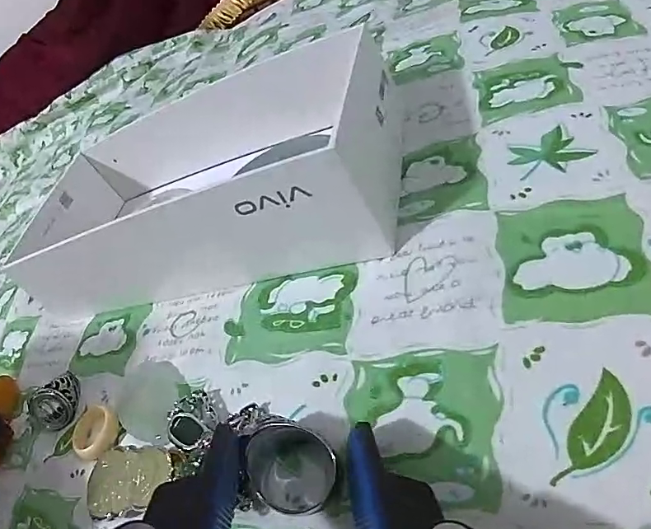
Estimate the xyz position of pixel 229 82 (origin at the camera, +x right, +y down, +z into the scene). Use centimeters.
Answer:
(-4.5, -8.8, 22.9)

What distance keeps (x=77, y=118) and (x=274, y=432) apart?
557mm

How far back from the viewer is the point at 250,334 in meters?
0.170

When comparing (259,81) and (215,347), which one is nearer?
(215,347)

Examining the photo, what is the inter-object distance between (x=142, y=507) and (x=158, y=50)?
0.495 metres

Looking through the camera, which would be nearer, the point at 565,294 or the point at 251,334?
the point at 565,294

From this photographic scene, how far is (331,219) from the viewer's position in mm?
158

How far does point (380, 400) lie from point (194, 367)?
0.073 m

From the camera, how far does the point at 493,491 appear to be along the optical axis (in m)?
0.100

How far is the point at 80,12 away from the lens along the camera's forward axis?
0.457m

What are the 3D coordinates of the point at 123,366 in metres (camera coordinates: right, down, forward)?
(-0.082, 0.040, 0.190)

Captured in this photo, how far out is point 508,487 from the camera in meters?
0.099

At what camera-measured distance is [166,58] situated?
19.79 inches

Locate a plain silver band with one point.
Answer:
[292,465]

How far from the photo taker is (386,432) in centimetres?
12.3

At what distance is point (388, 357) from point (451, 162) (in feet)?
0.272

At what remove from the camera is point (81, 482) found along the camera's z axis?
158mm
